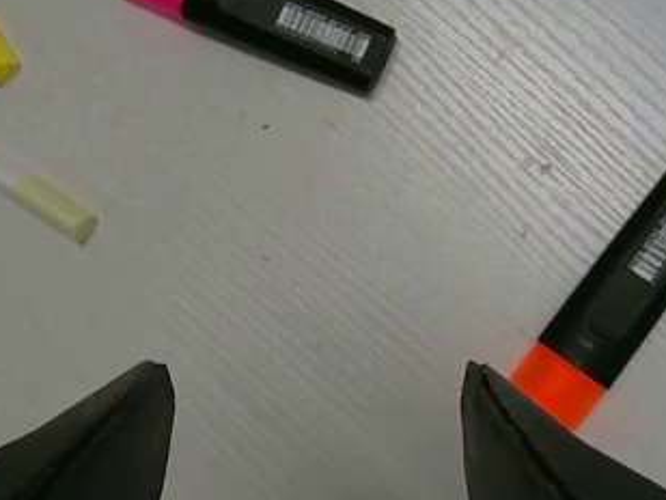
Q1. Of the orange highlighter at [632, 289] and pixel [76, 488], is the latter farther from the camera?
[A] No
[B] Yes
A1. [A]

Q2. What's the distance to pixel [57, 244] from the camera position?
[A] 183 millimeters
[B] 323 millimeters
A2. [B]

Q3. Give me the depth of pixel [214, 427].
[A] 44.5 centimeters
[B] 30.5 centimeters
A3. [B]

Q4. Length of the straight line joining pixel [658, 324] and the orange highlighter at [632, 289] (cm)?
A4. 1.9 centimeters

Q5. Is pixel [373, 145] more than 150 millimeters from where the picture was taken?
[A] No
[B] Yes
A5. [B]

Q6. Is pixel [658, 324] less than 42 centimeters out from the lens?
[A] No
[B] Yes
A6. [B]

